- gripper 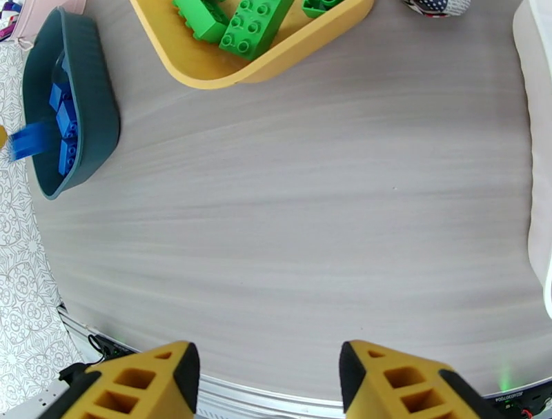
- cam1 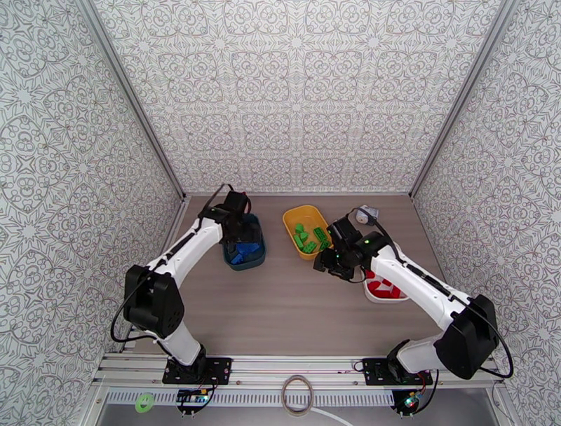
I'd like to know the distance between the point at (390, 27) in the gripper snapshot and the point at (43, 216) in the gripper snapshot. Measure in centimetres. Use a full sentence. A straight line from the point at (390, 27) in the gripper snapshot to the point at (43, 216) in the gripper snapshot would be 62.7 cm long.
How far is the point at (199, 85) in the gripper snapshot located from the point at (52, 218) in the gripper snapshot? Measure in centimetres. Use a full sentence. A straight line from the point at (199, 85) in the gripper snapshot to the point at (52, 218) in the gripper snapshot would be 45.8 cm long.
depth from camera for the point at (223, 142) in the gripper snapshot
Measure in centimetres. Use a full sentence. The point at (223, 142) in the gripper snapshot sits 23.6 cm from the camera.
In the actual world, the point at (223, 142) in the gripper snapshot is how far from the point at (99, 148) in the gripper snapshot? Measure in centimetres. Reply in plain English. Straight-line distance, the point at (223, 142) in the gripper snapshot to the point at (99, 148) in the gripper snapshot: 14.1 cm.
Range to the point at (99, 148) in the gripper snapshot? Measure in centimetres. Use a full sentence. The image puts the point at (99, 148) in the gripper snapshot at a depth of 25.5 cm.
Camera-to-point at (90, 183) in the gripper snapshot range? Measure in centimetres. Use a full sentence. The camera is separated from the point at (90, 183) in the gripper snapshot by 33.0 cm.
